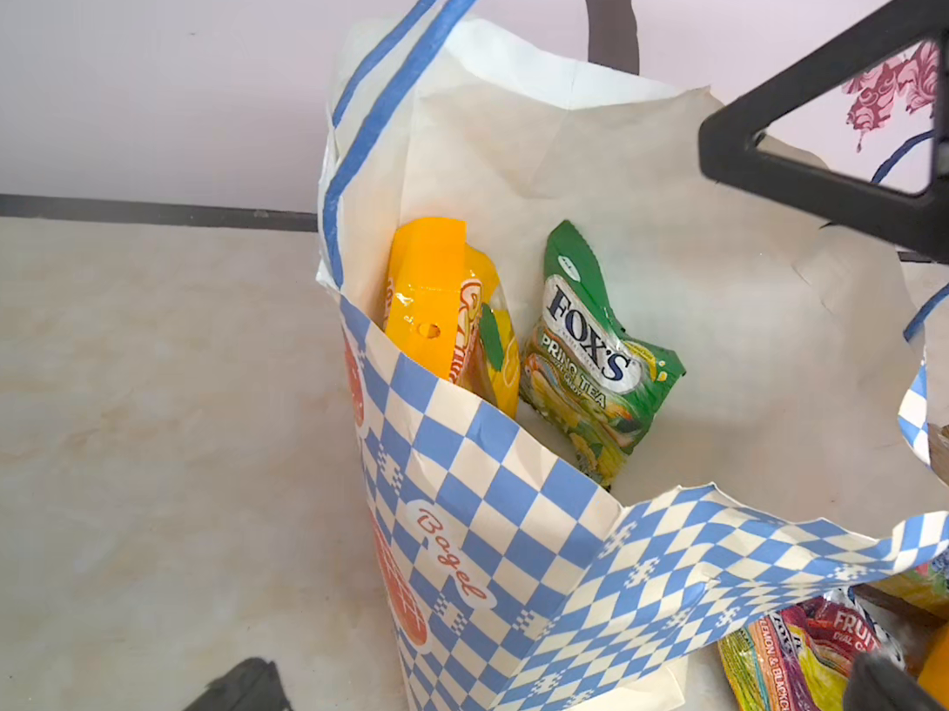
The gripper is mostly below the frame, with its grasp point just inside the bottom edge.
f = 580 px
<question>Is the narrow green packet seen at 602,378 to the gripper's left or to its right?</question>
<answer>The answer is right.</answer>
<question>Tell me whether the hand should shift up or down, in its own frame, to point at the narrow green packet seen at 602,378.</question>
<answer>For pointing at the narrow green packet seen at 602,378, the required vertical shift in the gripper frame is down.</answer>
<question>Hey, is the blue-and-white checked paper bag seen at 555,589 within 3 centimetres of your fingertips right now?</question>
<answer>No.</answer>
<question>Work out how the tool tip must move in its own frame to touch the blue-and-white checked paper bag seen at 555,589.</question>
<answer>Move the gripper 1 millimetre to the right, 35 millimetres down and 53 millimetres forward.</answer>
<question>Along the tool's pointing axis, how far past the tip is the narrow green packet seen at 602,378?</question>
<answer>It's 275 millimetres.</answer>
